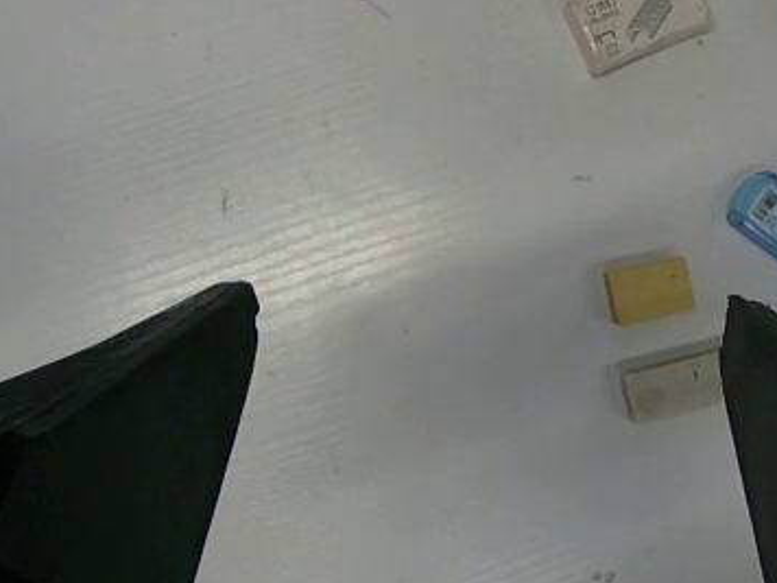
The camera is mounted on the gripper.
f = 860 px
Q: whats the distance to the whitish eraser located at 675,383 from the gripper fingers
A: About 20.8cm
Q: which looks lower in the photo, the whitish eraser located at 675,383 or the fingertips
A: The whitish eraser located at 675,383
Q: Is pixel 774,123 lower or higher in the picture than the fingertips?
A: Higher
